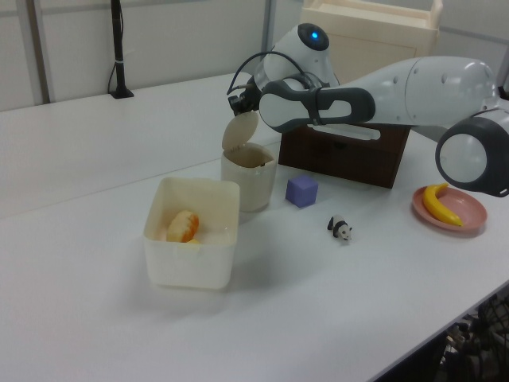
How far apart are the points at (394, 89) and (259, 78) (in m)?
0.35
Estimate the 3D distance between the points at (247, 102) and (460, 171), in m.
0.60
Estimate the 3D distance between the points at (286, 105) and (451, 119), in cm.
29.2
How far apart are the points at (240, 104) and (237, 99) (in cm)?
5.8
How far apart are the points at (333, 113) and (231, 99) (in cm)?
36.3
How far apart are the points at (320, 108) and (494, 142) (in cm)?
30.5
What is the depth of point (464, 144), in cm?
64.7
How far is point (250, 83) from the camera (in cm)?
109.6
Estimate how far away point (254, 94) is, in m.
1.09
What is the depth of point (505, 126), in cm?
65.4
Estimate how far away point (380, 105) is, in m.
0.79
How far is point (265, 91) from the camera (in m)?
0.93
